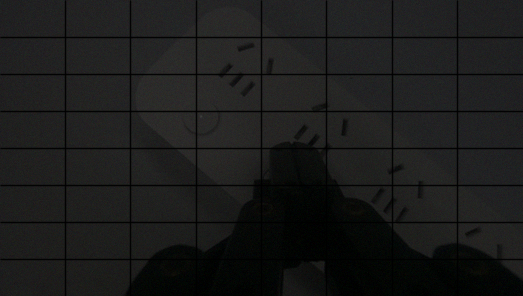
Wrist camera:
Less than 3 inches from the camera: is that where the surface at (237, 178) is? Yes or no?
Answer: No
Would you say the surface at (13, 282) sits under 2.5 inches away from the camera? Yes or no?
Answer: No
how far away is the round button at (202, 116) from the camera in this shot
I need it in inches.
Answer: Approximately 4.3 inches
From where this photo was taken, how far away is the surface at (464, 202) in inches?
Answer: Approximately 4.4 inches
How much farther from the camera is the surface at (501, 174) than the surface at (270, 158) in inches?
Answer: Approximately 2.5 inches
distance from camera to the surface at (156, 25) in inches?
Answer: Approximately 5.9 inches
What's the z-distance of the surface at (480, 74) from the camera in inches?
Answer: Approximately 6.4 inches
